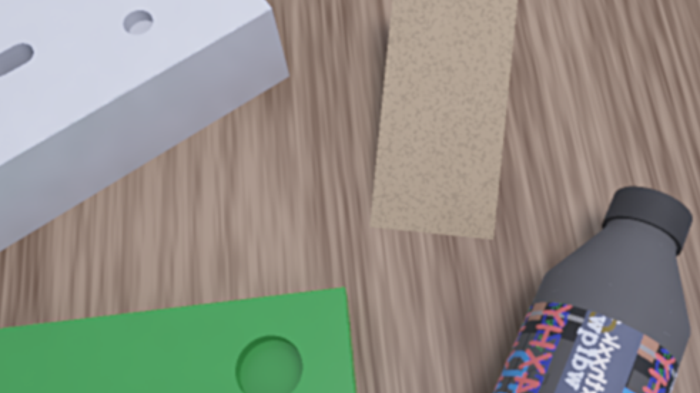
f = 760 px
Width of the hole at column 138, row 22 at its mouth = 1.1 centimetres
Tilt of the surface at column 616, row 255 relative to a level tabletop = 35°
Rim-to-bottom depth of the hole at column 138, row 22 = 0.7 centimetres
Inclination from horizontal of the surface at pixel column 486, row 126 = 22°
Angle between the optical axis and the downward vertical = 23°
